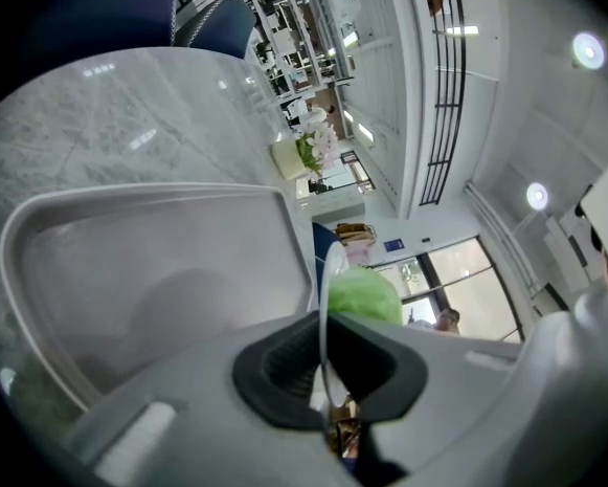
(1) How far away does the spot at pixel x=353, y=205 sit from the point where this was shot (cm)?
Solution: 422.9 cm
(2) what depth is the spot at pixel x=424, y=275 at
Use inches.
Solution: 130.1 in
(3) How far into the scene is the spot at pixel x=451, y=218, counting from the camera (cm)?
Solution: 328.6 cm
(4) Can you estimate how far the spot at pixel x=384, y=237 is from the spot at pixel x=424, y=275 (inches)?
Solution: 56.9 in
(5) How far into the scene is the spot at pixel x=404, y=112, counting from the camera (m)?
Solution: 1.847 m
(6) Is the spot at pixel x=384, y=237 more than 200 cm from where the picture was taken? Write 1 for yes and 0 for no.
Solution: 1
